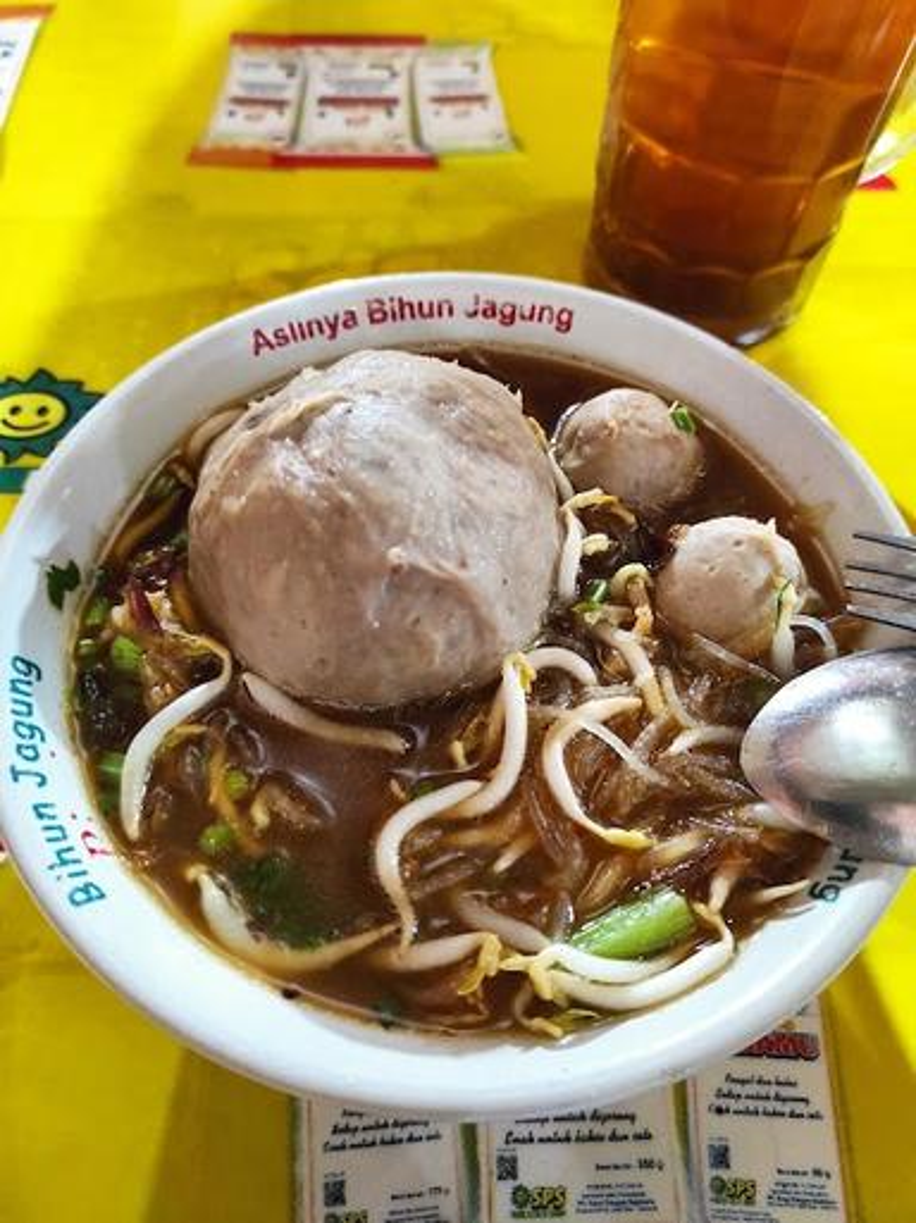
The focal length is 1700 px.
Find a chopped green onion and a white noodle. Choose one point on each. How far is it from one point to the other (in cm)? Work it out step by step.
Chopped green onion: pixel (638, 926), depth ≈ 37.4 cm
White noodle: pixel (158, 733), depth ≈ 39.7 cm
Gap across the image ≈ 11.7 cm
Depth gap = 39.7 - 37.4 = 2.3 cm
Distance = √(gap across the image² + depth gap²) = √(11.7² + 2.3²) = 11.9 cm
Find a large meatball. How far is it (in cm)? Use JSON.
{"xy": [375, 532], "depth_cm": 37.8}
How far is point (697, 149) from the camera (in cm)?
48.9
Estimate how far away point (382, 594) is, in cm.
37.9
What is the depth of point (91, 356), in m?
0.517
